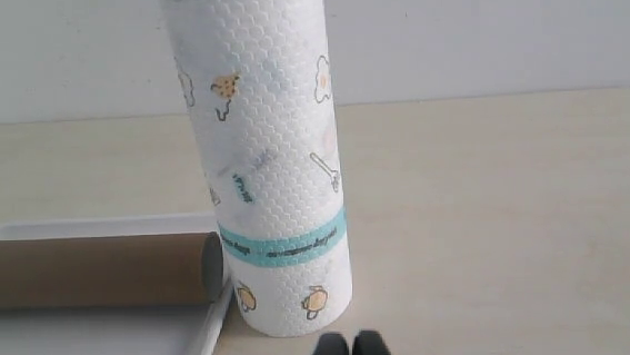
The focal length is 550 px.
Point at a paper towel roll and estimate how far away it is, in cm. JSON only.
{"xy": [248, 39], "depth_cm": 25.7}
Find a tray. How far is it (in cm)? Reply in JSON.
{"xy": [117, 354], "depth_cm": 36.5}
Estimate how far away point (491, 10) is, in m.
0.604
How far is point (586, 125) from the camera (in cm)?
57.0
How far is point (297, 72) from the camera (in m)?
0.275
